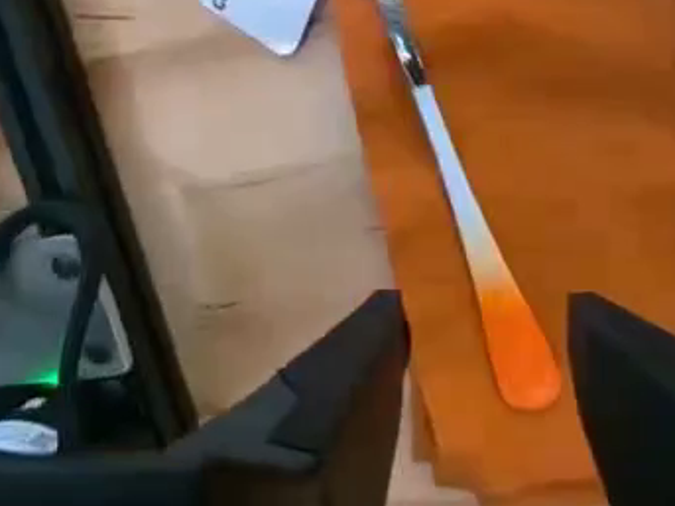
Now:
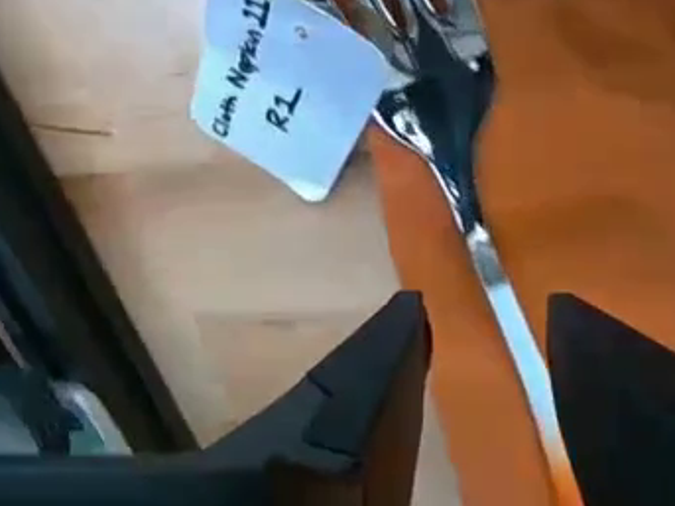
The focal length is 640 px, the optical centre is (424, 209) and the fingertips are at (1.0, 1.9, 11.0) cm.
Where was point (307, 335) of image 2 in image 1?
[274, 189]
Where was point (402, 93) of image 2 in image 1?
out of view
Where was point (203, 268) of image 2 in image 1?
[193, 136]
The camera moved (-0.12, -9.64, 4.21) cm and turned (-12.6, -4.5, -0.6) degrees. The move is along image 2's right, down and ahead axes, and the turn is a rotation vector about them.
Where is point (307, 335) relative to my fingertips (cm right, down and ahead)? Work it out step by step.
Match in image 1: (274, 189)
Lens distortion: small
Corrected for the turn = (274, 189) rotated by (12.6, 4.5, 0.6) degrees = (323, 45)
Parallax in y = 45 - 335 = -290 px
Pixels from centre = 45 - 209 = -164 px
Depth = (focal length * move down - pixels from centre * move ahead) / parallax = (640 * (-9.64) - (-164) * 4.21) / (-290) = (-6169.6 - (-690.44)) / (-290) = -5479.16 / (-290) = 18.9 cm
Right of the camera = (x - centre x) * depth / focal length = (307 - 424) * 18.9 / 640 = -3.5 cm
Down from the camera = (y - centre y) * depth / focal length = (335 - 209) * 18.9 / 640 = 3.7 cm
Offset = (right, down, depth) - fingertips = (-3.5, 3.7, 18.9) - (1.0, 1.9, 11.0) = (-4.5, 1.8, 7.9) cm
Between the fingers? no
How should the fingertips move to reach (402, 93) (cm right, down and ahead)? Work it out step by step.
Match in image 1: out of view, so can't triangulate
Depth by eye ≈ 13.2 cm
Right of the camera = (x - centre x) * depth / focal length = (402 - 424) * 13.2 / 640 = -0.5 cm
Down from the camera = (y - centre y) * depth / focal length = (93 - 209) * 13.2 / 640 = -2.4 cm
Offset = (right, down, depth) - fingertips = (-0.5, -2.4, 13.2) - (1.0, 1.9, 11.0) = (-1.5, -4.3, 2.2) cm
Between the fingers? no
